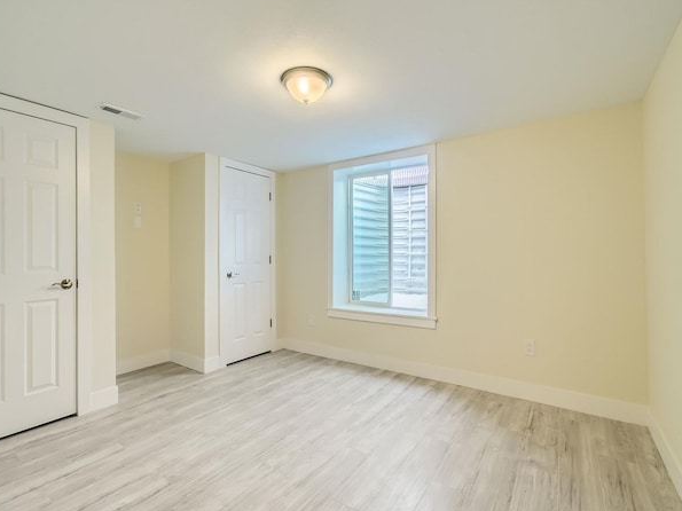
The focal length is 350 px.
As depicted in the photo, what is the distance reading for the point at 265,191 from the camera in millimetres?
4144

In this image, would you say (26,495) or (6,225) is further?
(6,225)

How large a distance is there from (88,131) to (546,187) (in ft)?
11.4

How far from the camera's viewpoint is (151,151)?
11.2 feet

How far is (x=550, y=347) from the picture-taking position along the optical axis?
2.74 m

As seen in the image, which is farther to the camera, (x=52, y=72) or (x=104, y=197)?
(x=104, y=197)

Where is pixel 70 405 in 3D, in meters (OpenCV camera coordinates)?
(-1.92, 1.06, 2.47)

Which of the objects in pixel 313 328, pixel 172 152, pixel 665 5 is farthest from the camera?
pixel 313 328

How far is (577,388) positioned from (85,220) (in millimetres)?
3800

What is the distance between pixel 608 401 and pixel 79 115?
4.26m

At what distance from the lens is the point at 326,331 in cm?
404

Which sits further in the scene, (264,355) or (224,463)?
(264,355)

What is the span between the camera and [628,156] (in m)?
2.46

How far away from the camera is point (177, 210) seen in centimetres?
372

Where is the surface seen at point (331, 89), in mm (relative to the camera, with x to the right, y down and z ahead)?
(-58, -1028, 2196)

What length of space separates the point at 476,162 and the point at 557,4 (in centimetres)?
163

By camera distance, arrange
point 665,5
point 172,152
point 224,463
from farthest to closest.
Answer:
point 172,152
point 224,463
point 665,5

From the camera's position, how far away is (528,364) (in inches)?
111

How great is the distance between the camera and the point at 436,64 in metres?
1.92

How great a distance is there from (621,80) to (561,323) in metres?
1.65

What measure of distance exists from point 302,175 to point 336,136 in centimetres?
126

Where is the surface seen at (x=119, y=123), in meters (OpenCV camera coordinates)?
(-1.69, -1.01, 2.66)

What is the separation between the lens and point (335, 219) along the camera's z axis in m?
3.99
